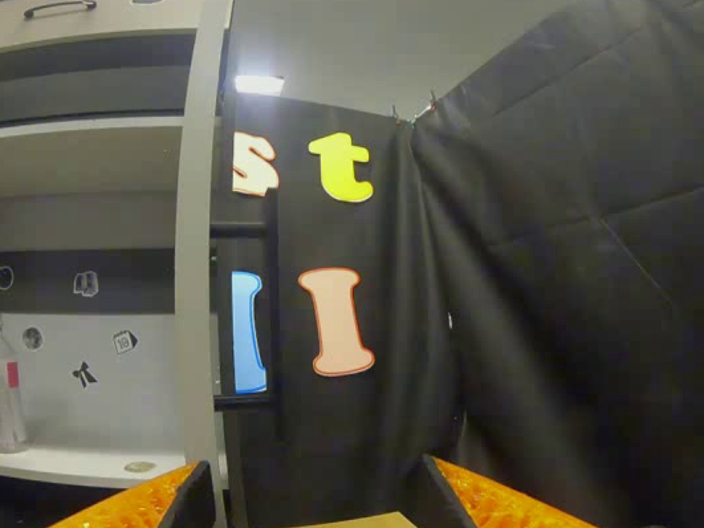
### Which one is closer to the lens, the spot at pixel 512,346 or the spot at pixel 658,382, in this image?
The spot at pixel 658,382 sits closer.

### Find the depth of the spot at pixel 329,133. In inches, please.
Around 47.2 in.

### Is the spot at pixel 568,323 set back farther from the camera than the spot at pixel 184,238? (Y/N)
Y

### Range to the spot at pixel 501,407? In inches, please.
It's 35.1 in away.

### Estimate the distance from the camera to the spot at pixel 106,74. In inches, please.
Somewhere near 19.3 in.

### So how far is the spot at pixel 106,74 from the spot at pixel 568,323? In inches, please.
Looks like 37.4 in.

